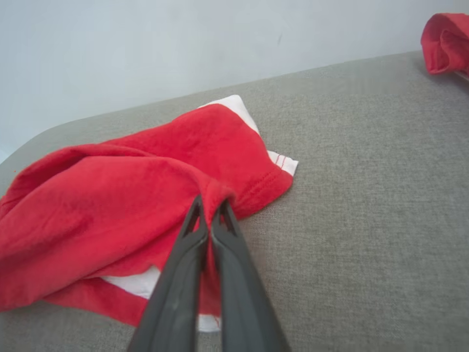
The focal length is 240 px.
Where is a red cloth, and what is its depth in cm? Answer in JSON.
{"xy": [83, 224], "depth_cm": 14.9}
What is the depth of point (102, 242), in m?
0.15
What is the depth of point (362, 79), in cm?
25.6
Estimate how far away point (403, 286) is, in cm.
11.9
